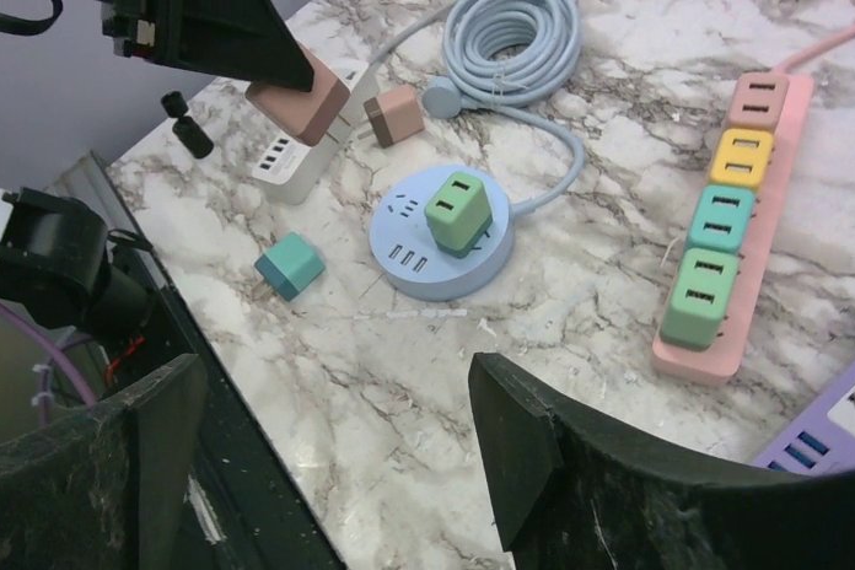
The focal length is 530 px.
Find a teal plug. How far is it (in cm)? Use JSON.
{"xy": [288, 264], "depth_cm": 44.0}
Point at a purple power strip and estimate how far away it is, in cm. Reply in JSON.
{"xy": [827, 442], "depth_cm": 25.9}
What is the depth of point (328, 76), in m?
0.300
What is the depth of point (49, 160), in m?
0.657
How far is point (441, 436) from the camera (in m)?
0.358
